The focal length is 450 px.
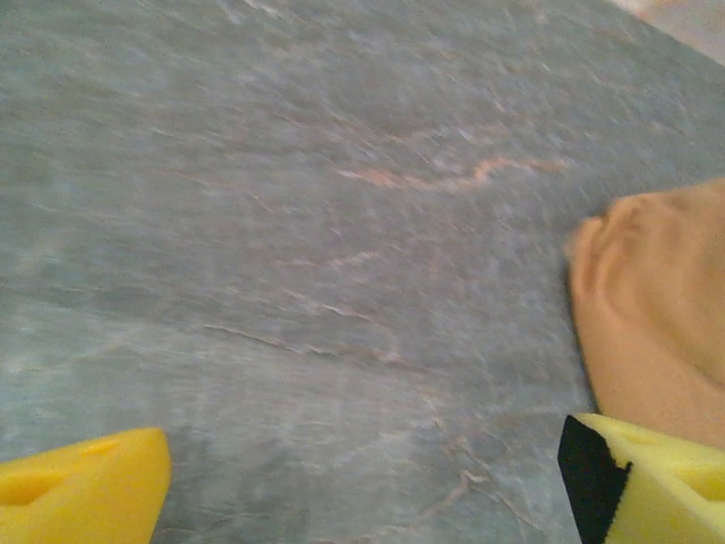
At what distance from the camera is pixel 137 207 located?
0.198m

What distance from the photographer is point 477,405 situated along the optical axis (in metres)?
0.225

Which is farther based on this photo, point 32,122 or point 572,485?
point 32,122

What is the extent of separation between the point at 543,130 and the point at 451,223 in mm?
129

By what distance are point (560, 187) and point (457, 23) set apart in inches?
5.82

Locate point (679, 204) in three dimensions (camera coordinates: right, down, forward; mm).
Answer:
(211, -45, 289)

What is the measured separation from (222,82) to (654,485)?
0.248 m

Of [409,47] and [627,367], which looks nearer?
[627,367]

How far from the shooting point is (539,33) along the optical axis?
375mm

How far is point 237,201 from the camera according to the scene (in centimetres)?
21.7

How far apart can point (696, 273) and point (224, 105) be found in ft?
0.972

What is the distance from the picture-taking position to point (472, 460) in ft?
0.699

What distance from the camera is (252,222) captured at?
0.216 meters

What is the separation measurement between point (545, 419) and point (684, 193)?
0.186 metres

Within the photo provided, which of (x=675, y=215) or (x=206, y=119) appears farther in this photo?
(x=675, y=215)

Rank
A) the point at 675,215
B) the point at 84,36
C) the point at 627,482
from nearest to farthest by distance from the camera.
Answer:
the point at 627,482
the point at 84,36
the point at 675,215

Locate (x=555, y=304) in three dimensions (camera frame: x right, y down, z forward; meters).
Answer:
(0.121, 0.019, 0.270)

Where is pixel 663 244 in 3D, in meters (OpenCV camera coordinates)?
(0.194, -0.018, 0.280)

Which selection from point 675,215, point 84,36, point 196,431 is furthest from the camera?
point 675,215

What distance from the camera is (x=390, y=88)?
11.18 inches

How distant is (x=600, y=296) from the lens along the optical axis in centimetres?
27.2

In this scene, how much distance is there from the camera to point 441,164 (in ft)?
0.906

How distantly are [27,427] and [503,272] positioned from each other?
23.6cm
